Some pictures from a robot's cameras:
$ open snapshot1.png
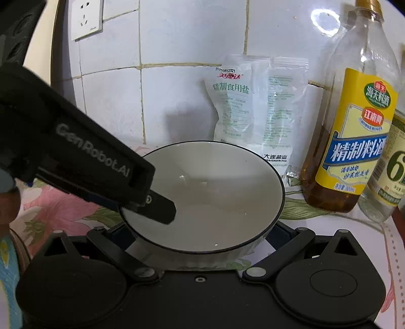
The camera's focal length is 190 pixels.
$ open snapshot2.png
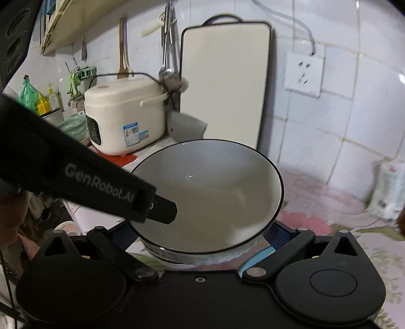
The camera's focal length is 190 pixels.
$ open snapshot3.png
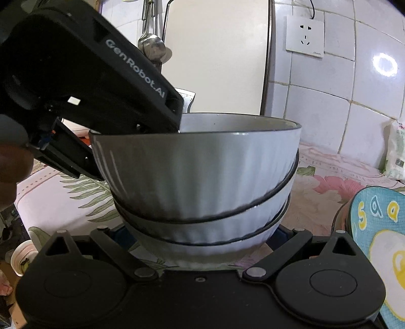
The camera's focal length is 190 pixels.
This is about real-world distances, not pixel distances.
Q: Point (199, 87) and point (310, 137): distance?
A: Roughly 28 cm
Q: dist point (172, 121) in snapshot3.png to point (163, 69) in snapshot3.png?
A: Roughly 44 cm
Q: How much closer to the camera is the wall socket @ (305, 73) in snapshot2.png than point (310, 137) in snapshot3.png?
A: 6 cm
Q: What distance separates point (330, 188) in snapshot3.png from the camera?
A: Roughly 25 cm
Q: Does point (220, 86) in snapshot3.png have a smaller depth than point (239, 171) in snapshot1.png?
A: No
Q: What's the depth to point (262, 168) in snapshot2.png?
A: Roughly 15 cm
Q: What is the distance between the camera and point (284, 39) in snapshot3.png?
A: Roughly 30 cm
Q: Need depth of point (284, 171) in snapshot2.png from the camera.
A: Roughly 45 cm
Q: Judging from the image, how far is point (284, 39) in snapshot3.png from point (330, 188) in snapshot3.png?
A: Roughly 33 cm
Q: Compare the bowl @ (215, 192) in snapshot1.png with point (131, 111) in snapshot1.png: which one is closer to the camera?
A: The bowl @ (215, 192) in snapshot1.png
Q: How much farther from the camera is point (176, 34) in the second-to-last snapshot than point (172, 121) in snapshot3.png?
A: 38 cm
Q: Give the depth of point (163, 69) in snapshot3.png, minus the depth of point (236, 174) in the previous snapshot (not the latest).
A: 27 cm
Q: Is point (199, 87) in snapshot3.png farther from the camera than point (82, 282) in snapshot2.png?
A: Yes
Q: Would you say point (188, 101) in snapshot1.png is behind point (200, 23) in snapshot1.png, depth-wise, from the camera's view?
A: Yes
